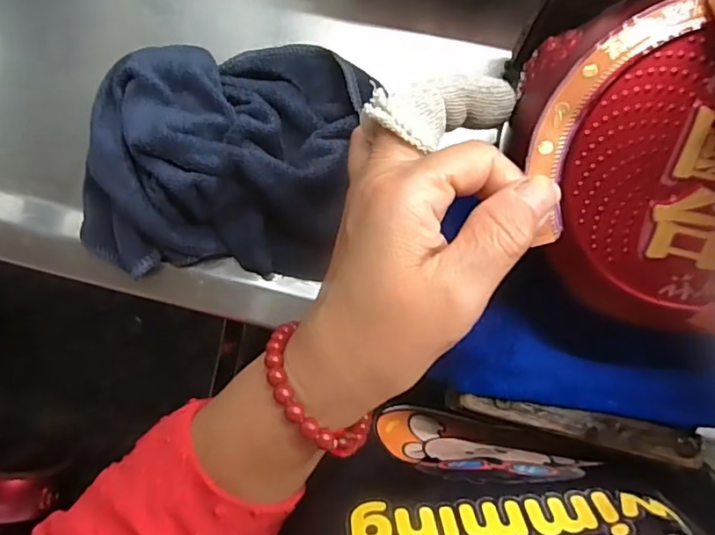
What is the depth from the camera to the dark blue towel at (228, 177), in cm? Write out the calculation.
Edge pixels: (84, 167), (348, 165)
Actual size across the line of sight ≈ 15.4 cm
Size in pixels = √((348 − 84)² + (167 − 165)²) = 264 px
Focal length ≈ 530 px
Depth = focal length × actual size ÷ size in pixels = 530 × 15.4 ÷ 264 = 30.9 cm
